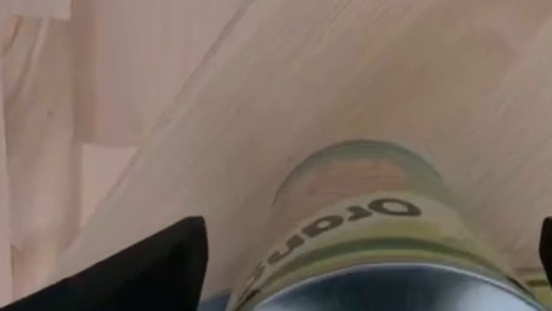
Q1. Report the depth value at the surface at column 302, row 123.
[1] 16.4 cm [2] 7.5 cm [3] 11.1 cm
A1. 1

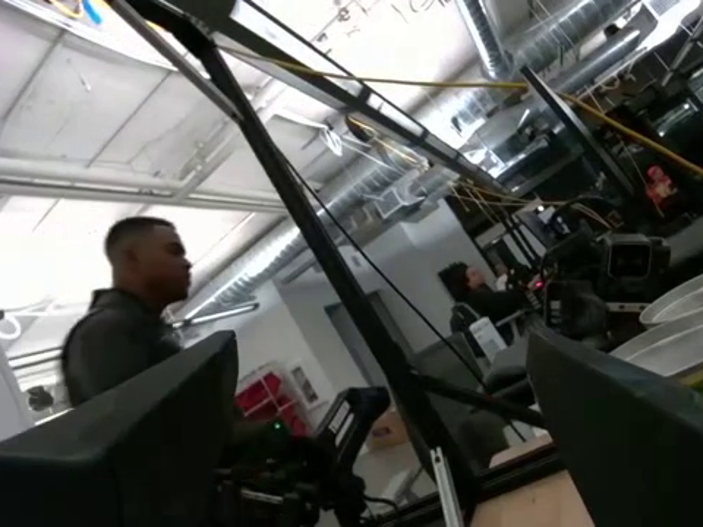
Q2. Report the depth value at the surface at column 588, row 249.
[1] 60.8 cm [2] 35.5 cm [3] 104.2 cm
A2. 1

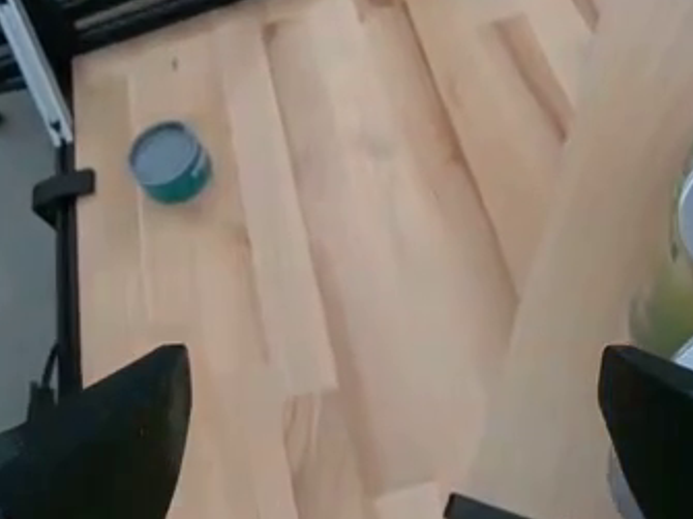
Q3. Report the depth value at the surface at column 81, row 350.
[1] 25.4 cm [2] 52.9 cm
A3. 2

